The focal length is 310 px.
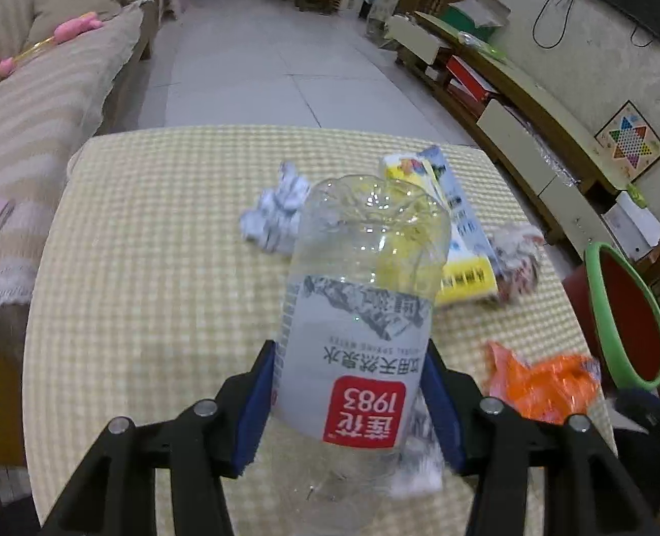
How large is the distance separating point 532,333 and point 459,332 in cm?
9.4

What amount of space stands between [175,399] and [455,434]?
0.169 meters

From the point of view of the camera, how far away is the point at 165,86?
3.538ft

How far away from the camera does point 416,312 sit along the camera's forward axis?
9.4 cm

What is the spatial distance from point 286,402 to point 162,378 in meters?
0.126

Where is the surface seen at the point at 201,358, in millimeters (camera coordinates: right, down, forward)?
(-84, 58, 186)

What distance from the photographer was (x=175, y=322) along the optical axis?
193 millimetres

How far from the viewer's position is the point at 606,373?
0.250m

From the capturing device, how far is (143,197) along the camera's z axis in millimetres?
238

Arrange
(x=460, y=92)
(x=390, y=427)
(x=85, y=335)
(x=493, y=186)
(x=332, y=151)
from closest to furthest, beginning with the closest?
(x=390, y=427)
(x=85, y=335)
(x=332, y=151)
(x=493, y=186)
(x=460, y=92)

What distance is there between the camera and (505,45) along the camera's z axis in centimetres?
126.3

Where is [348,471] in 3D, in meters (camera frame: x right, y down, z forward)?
(0.005, 0.069, 0.090)

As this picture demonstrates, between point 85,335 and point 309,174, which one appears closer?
point 85,335

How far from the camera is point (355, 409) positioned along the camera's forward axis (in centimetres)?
8.5

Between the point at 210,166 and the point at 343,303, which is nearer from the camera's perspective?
the point at 343,303

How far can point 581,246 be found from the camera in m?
0.926

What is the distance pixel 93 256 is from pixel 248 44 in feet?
5.977

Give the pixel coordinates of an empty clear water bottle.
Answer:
[357,345]
